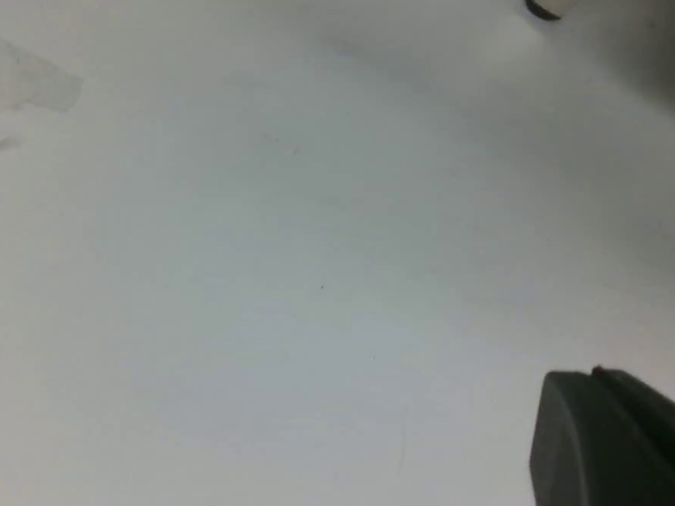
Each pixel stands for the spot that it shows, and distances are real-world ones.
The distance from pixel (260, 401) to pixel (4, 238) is 11.9 cm.
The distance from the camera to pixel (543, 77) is 35.4 cm.
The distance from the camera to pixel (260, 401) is 27.8 cm.
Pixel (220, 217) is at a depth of 28.9 cm.
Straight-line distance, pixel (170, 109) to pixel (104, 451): 14.2 cm.
